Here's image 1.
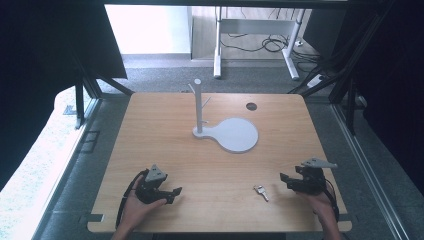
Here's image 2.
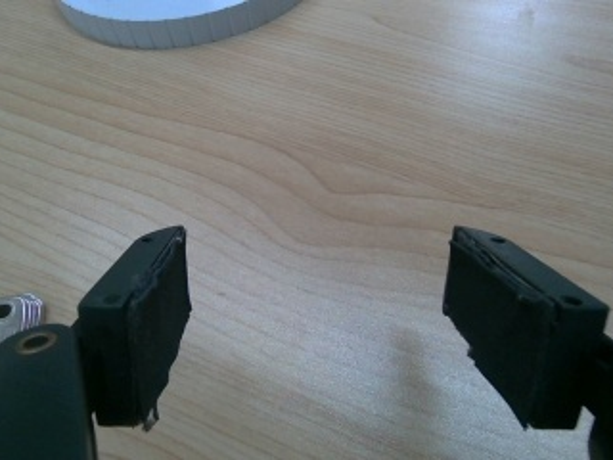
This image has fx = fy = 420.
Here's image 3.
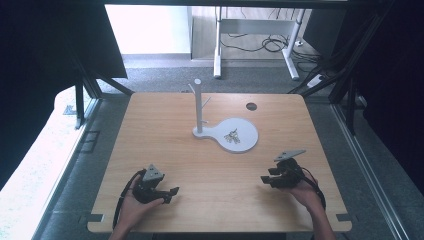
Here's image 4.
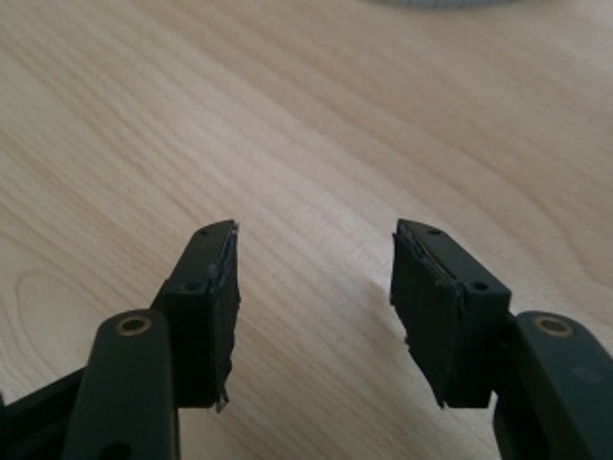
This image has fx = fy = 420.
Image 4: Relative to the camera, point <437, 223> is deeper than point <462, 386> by 63 mm.
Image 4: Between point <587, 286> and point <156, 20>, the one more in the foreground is point <587, 286>.
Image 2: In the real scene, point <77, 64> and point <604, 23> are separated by 260 mm, point to point.
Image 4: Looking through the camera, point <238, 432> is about 123 mm away.
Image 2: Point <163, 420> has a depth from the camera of 122 mm.
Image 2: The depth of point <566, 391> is 70 mm.
